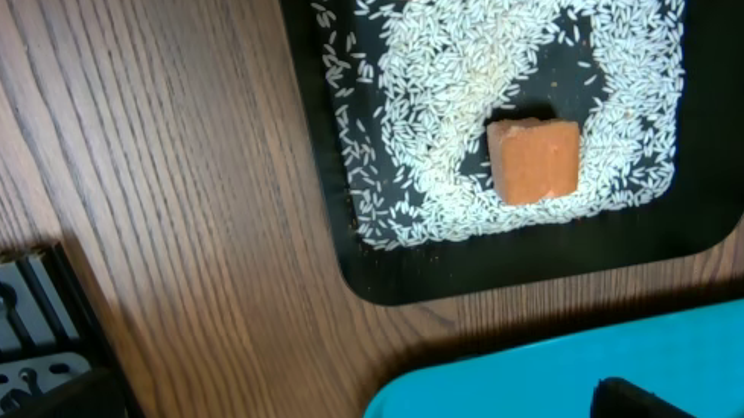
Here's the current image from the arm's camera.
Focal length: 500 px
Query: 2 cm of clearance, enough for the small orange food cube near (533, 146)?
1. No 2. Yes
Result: 1
